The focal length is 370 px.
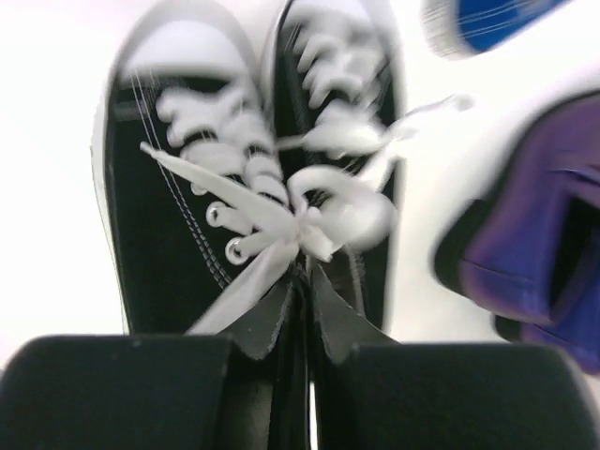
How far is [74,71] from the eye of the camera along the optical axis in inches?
8.86

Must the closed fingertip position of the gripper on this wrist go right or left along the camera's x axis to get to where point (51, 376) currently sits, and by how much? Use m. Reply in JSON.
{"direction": "left", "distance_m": 0.021}

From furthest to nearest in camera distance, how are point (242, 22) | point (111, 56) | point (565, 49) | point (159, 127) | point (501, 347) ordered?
point (565, 49), point (242, 22), point (111, 56), point (159, 127), point (501, 347)

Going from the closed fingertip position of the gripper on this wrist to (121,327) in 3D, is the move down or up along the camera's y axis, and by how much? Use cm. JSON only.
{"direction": "down", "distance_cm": 5.6}

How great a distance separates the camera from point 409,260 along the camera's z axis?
14.83 inches

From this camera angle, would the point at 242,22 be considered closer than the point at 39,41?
No

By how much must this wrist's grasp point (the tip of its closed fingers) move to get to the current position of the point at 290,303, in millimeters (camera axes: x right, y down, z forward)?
(-3, 3, -45)

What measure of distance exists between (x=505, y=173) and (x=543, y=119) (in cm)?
9.0

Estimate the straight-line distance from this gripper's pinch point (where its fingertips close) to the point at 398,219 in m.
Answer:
0.23

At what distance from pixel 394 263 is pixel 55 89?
30.8 cm

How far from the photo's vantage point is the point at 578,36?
0.41m

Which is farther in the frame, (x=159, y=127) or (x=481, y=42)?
(x=481, y=42)

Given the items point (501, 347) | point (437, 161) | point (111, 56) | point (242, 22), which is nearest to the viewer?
point (501, 347)

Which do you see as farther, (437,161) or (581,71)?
(581,71)

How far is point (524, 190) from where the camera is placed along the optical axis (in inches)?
13.16

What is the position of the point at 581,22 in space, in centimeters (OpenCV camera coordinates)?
(30.8, -22.7, 40.6)

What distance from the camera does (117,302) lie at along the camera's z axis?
266 millimetres

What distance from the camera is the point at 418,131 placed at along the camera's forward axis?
13.61 inches

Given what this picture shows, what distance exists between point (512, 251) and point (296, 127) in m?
0.22

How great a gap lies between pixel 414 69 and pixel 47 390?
0.35 metres

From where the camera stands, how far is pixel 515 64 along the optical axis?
378 mm

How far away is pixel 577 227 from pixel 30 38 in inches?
17.75

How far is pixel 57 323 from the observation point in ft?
0.83

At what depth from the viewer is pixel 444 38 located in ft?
1.09

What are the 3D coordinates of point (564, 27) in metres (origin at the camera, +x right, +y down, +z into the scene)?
(0.283, -0.217, 0.397)

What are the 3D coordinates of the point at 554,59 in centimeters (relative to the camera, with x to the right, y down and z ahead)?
(27.6, -18.5, 40.2)

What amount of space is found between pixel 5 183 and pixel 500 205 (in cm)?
38.6
